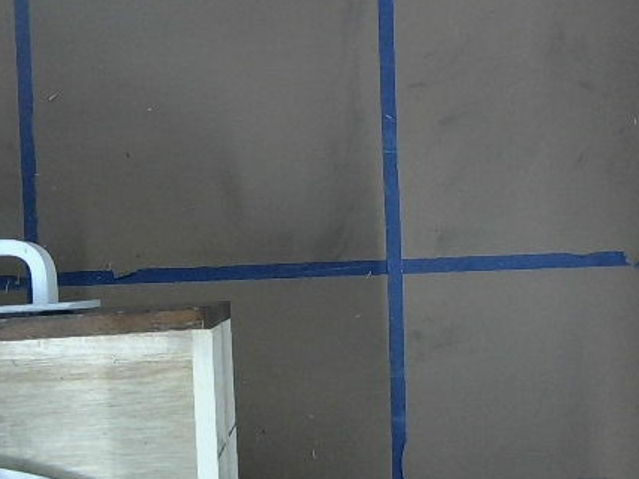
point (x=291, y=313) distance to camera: 46.9 centimetres
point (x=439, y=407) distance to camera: 47.1 centimetres
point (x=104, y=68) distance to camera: 46.2 centimetres
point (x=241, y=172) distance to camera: 46.5 centimetres
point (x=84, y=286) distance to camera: 46.9 centimetres
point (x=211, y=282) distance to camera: 46.8 centimetres
